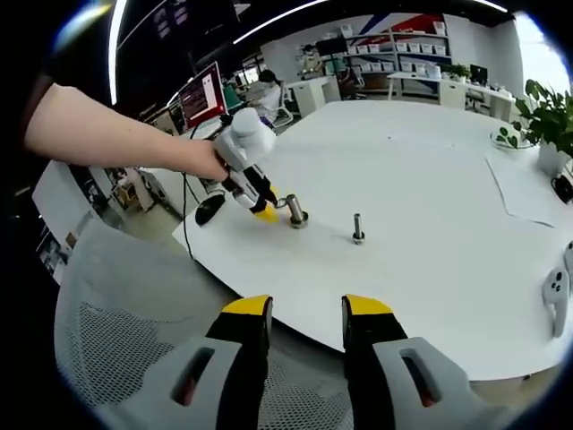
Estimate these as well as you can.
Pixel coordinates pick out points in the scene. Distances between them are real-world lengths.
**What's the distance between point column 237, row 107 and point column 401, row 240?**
202.9 cm

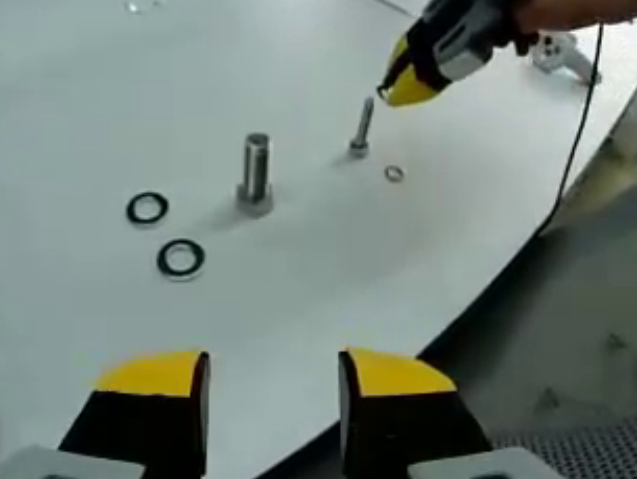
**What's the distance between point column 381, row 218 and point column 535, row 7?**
20.7 cm

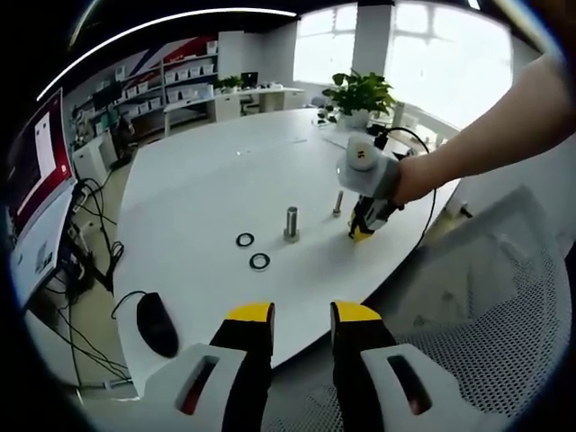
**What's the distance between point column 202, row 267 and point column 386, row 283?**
32.8 cm

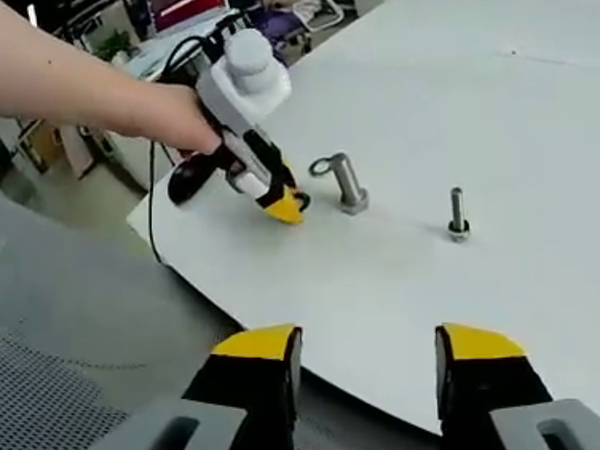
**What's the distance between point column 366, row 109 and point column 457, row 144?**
17.5 cm

